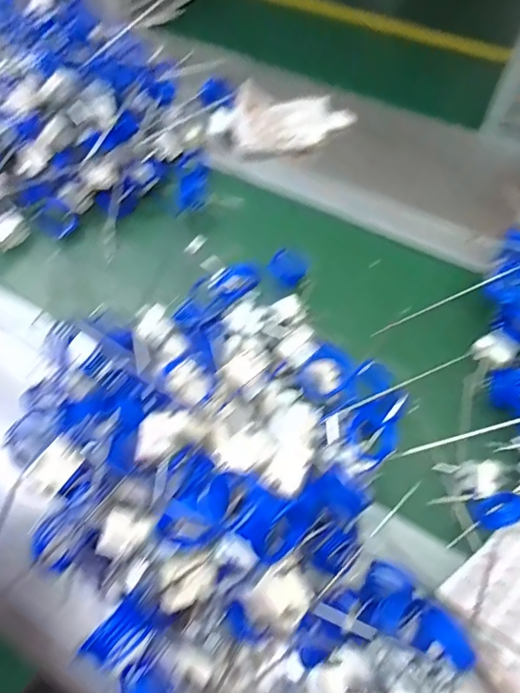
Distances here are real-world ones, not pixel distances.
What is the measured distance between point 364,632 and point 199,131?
2.227 ft

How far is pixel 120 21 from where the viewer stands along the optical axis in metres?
2.16

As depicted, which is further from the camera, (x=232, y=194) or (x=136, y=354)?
(x=232, y=194)

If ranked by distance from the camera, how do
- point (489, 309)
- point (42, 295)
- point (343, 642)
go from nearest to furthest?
point (343, 642) < point (489, 309) < point (42, 295)

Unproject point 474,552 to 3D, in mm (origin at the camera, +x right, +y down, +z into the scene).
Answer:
(201, 193, 438)

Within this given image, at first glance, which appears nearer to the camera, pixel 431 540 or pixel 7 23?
pixel 431 540

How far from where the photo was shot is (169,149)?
701mm

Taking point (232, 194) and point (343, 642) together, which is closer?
point (343, 642)

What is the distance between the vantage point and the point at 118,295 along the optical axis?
0.78 meters

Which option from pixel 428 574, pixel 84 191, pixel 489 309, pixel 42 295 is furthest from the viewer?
pixel 42 295

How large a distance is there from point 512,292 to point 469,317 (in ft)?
0.17

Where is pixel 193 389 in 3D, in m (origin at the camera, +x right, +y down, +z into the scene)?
(-0.053, 0.035, 0.373)

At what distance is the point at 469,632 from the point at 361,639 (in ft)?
0.29

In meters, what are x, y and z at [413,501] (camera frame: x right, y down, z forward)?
(0.153, 0.155, 0.465)

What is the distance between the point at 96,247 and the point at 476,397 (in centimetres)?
56.1

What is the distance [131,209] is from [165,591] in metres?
0.53

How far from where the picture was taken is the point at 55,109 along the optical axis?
0.60 metres

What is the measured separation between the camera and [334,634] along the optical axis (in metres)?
0.37

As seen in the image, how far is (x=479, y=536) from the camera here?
44.4 centimetres

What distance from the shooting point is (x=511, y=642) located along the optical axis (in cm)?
36.7

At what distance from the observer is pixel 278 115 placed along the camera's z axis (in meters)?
0.73

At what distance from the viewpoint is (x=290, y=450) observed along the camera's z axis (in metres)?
0.36

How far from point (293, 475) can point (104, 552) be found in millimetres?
163
